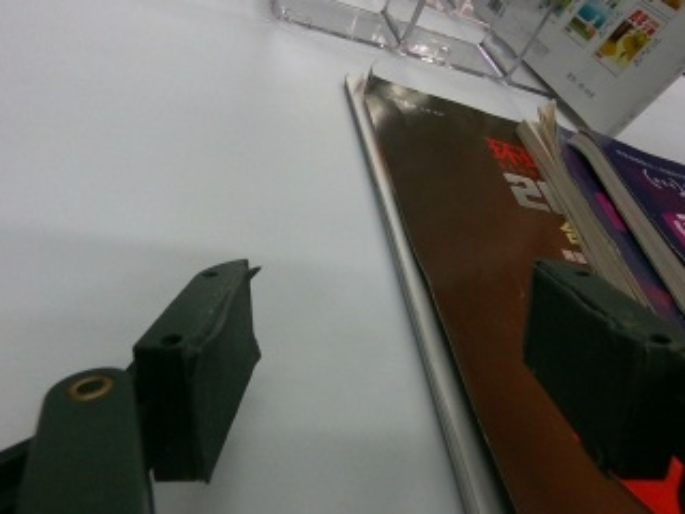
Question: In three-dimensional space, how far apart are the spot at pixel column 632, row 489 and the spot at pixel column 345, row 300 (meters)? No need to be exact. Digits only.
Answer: 0.09

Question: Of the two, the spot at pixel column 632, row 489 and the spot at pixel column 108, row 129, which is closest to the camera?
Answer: spot at pixel column 632, row 489

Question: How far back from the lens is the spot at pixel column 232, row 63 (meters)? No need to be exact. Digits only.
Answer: 0.21

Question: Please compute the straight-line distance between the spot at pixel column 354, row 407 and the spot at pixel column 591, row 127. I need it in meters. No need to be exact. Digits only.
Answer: 0.26

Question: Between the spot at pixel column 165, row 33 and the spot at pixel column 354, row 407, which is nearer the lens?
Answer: spot at pixel column 354, row 407

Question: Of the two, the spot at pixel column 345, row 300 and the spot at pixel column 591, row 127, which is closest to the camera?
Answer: spot at pixel column 345, row 300

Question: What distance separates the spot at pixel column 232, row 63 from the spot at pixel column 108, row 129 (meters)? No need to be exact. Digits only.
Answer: 0.07

